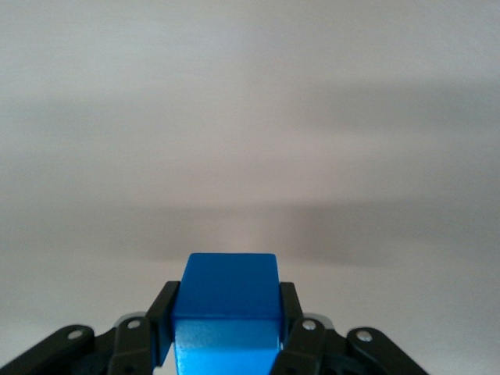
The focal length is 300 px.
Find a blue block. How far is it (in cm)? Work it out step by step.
Location: (226, 301)
Opposite edges: (172, 314), (281, 314)
Size in the image = 281 - 172 = 109 px
Real size ≈ 4.6 cm
Distance = focal length × real size / size in the image = 300 × 4.6 / 109 = 12.7 cm
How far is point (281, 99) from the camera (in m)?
0.23
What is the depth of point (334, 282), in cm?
29.1
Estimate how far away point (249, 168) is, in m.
0.26
